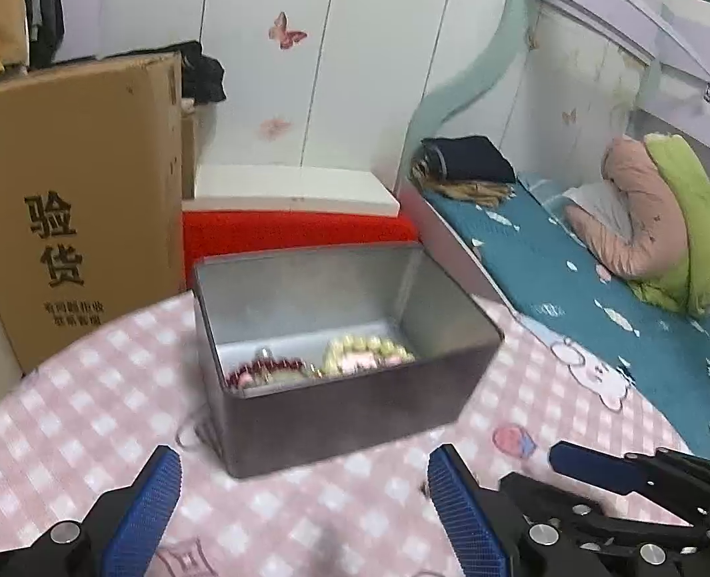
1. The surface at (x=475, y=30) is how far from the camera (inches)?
51.4 in
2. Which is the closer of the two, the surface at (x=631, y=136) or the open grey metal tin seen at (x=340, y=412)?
The open grey metal tin seen at (x=340, y=412)
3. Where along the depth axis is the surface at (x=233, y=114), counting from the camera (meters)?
1.320 m
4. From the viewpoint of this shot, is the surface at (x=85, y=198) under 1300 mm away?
Yes
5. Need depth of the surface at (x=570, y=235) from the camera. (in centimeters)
143.0 cm
